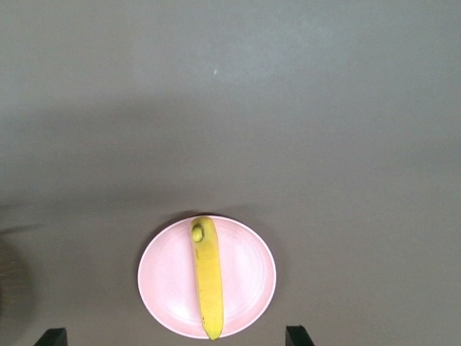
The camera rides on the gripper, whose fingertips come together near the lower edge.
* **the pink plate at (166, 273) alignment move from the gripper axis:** 3.7 cm to the left, 9.3 cm down.
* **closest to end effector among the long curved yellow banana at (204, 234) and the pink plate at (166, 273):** The long curved yellow banana.
